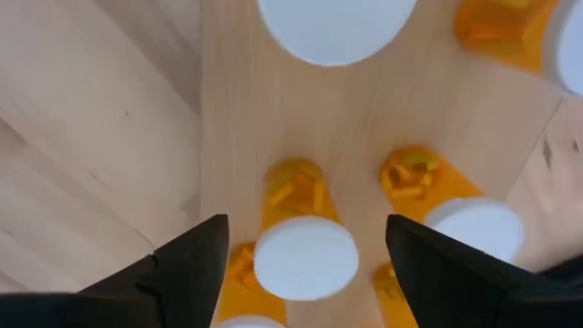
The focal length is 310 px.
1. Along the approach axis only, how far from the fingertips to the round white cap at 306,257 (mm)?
15 millimeters.
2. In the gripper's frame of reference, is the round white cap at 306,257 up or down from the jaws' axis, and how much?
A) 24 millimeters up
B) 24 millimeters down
B) 24 millimeters down
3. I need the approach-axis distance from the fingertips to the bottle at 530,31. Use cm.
2.0 centimeters.
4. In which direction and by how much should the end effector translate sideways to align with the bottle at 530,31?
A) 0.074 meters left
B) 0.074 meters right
B) 0.074 meters right
